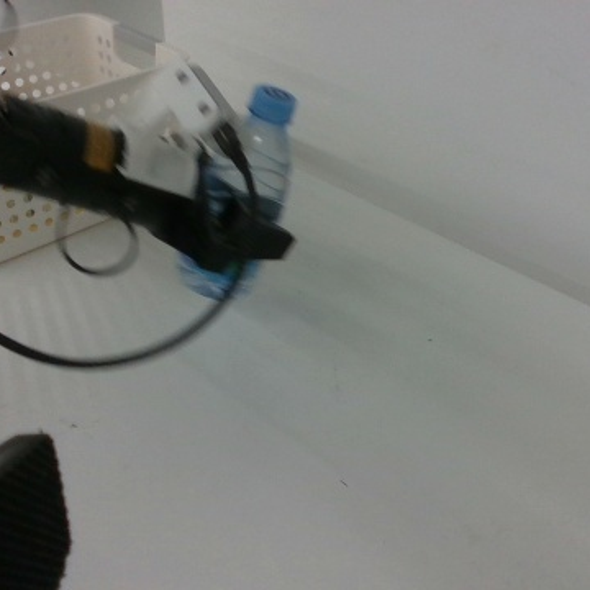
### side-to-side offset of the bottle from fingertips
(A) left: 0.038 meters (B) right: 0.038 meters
A

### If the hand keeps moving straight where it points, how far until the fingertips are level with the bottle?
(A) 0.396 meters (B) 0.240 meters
A

